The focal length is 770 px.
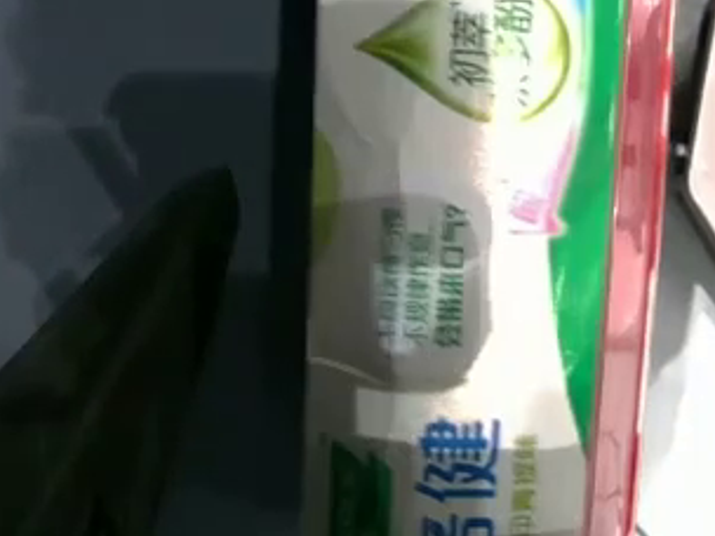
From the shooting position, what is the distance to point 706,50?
2.702 feet

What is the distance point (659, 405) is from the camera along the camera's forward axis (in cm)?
98.6

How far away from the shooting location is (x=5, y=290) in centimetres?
16.6

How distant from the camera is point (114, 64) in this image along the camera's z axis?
158mm

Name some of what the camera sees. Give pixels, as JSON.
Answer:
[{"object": "box", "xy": [462, 264]}]

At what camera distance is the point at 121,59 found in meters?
0.157

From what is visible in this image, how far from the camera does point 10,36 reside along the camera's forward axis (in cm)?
16.0

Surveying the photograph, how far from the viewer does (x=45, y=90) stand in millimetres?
160
